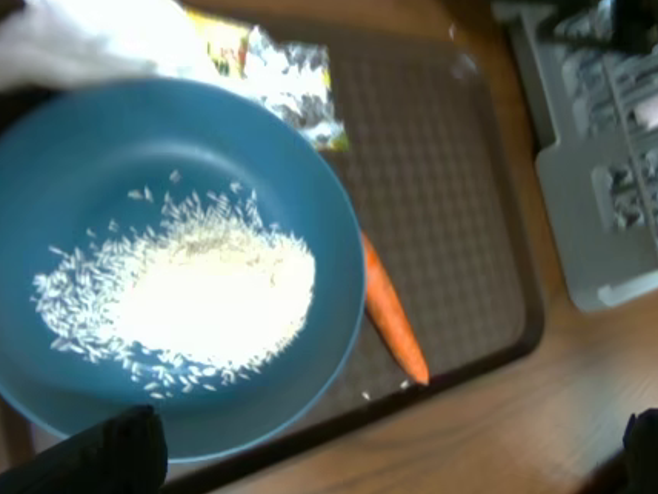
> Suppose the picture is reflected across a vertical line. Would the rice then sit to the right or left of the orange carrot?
Right.
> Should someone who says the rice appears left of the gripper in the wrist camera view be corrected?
No.
